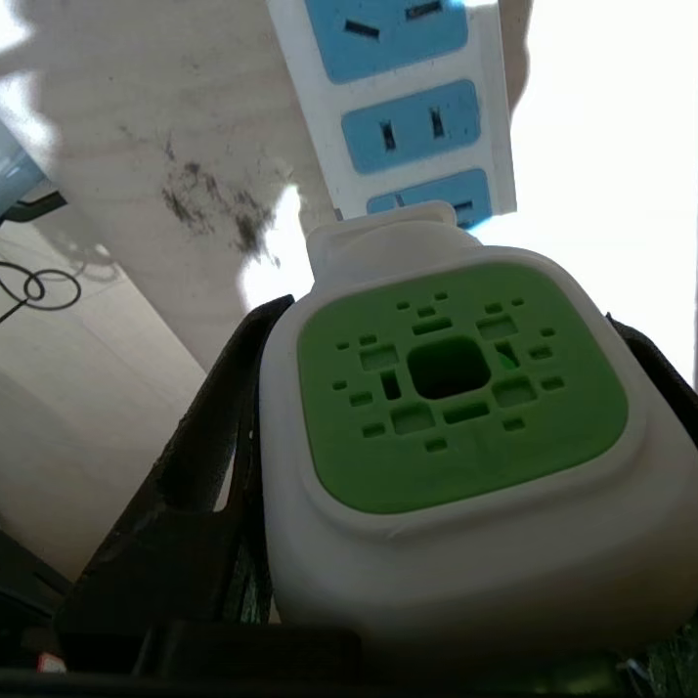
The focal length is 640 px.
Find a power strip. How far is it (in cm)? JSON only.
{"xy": [393, 60], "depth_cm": 15.2}
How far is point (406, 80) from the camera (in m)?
0.155
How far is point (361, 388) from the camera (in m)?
0.079
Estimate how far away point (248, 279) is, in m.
0.225
